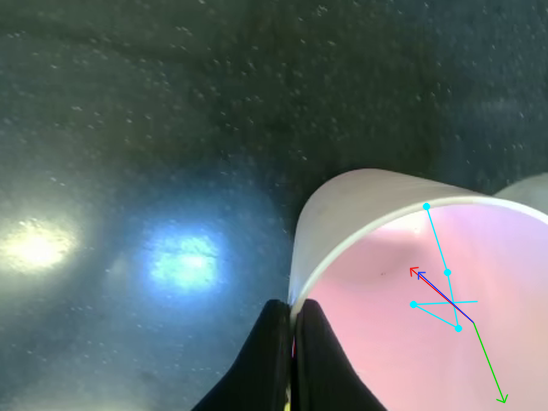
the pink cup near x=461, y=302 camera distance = 12 cm
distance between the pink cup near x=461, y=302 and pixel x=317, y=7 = 11 cm
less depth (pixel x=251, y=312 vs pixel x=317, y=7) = Pixel x=317, y=7
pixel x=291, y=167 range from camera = 16 cm
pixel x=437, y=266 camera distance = 13 cm
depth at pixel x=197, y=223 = 16 cm
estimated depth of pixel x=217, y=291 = 17 cm
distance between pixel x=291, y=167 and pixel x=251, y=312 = 7 cm
